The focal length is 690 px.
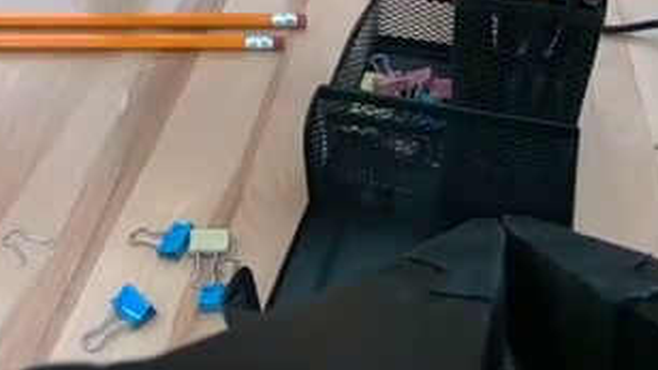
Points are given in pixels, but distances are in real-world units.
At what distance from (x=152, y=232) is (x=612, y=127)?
21.6 cm

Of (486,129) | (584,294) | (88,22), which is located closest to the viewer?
(584,294)

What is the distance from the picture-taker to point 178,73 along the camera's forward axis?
0.369 meters

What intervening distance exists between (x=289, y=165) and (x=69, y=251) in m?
0.095

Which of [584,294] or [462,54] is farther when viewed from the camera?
[462,54]

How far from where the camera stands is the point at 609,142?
31.6 cm

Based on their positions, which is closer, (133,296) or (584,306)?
(584,306)

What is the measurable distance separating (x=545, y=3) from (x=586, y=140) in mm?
105

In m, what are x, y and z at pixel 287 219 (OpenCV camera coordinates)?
(-0.016, 0.014, 0.299)

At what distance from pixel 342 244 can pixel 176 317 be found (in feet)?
0.222

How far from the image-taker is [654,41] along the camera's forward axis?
1.206 feet

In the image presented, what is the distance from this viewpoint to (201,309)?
0.889 ft

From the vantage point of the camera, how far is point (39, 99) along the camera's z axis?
36.1cm

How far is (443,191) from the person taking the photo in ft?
0.928

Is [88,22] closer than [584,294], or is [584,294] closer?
[584,294]

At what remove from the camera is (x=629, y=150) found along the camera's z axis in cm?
31.2

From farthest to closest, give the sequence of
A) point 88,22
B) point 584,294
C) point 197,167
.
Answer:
point 88,22, point 197,167, point 584,294

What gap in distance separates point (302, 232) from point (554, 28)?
0.426 ft

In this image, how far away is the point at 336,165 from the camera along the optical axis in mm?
290

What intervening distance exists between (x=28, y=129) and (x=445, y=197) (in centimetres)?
20.1

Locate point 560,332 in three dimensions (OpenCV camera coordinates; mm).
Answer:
(26, 16, 75)

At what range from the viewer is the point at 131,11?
0.412 metres

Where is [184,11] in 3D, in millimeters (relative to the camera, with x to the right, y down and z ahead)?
(-82, -100, 407)
